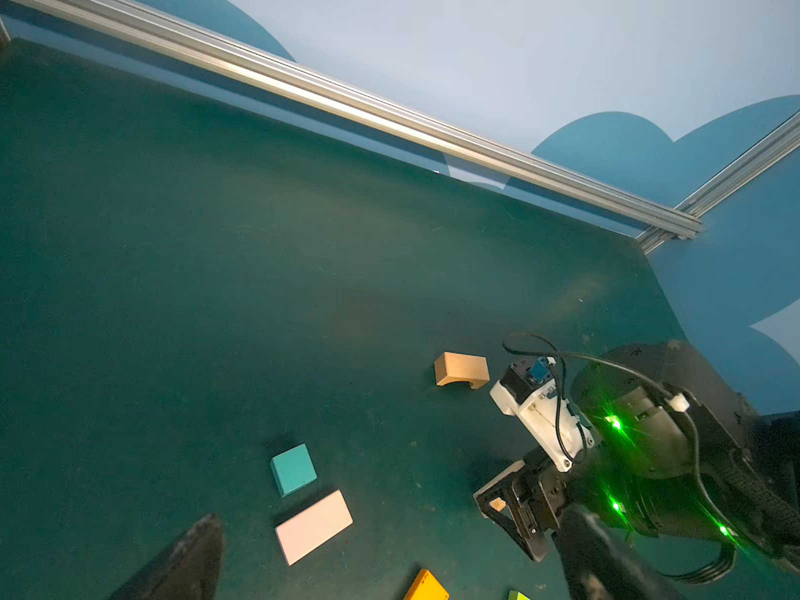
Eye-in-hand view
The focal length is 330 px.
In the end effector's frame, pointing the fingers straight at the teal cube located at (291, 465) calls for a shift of 8cm left and 14cm down.
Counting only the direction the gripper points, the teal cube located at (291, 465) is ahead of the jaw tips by 15cm.
